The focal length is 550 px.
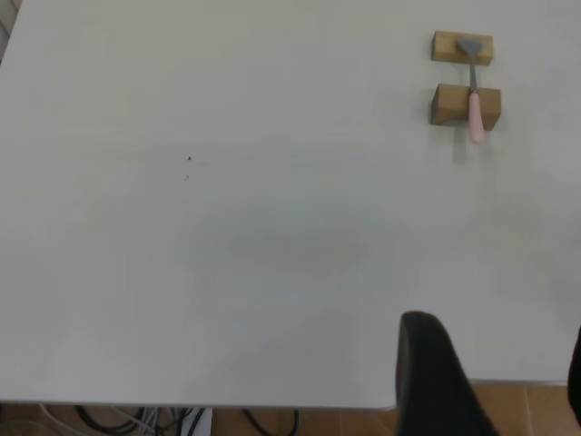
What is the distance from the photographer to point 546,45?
62.6cm

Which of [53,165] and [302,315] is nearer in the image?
[302,315]

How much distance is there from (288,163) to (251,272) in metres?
0.123

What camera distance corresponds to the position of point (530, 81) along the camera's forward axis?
1.982 ft

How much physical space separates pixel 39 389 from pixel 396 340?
0.299 metres

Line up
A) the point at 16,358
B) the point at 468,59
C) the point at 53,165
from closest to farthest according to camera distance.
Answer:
the point at 16,358 → the point at 53,165 → the point at 468,59

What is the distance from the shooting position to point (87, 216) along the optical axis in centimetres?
53.1

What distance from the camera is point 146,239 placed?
0.521 m

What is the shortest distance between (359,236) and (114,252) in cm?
22.8

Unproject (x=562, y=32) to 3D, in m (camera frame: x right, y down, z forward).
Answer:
(0.300, -0.218, 0.635)

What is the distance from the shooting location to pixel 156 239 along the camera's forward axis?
52.1 cm

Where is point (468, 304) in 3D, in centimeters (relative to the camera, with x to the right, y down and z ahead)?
(15.2, 7.1, 49.3)

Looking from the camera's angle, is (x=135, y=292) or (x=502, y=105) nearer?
(x=135, y=292)

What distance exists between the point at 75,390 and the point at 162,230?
0.511 feet

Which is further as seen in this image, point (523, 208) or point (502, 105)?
point (502, 105)

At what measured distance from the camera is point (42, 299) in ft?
1.625

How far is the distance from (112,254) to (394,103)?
1.065 ft

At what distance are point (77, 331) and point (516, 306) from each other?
0.383 m

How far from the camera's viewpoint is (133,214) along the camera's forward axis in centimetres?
53.2

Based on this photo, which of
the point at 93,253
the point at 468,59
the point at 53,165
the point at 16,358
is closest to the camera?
the point at 16,358

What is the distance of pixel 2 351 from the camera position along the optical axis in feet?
1.558

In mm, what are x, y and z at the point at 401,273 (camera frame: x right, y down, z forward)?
(96, 45, 506)

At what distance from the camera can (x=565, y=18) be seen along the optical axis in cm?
64.4
